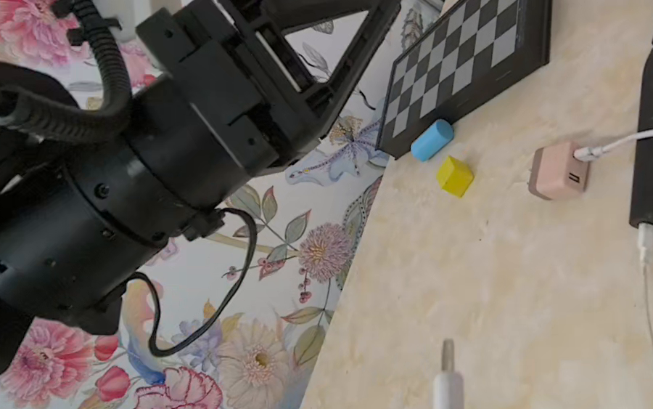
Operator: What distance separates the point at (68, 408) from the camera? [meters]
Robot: 0.75 m
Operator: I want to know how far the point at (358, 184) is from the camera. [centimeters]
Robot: 84 cm
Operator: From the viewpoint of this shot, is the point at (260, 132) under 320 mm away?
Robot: yes
